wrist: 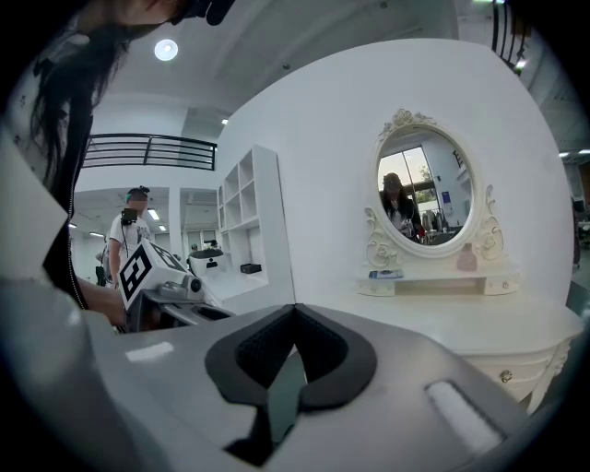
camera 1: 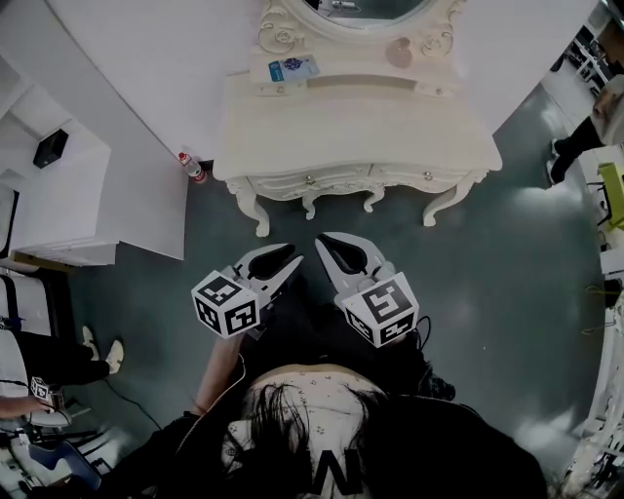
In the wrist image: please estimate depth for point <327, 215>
864 mm

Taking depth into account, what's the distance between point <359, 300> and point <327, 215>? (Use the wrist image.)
526 mm

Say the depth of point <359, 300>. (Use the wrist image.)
587 mm

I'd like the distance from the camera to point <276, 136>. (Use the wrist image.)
1182 mm

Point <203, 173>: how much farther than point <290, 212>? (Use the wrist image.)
1451 mm

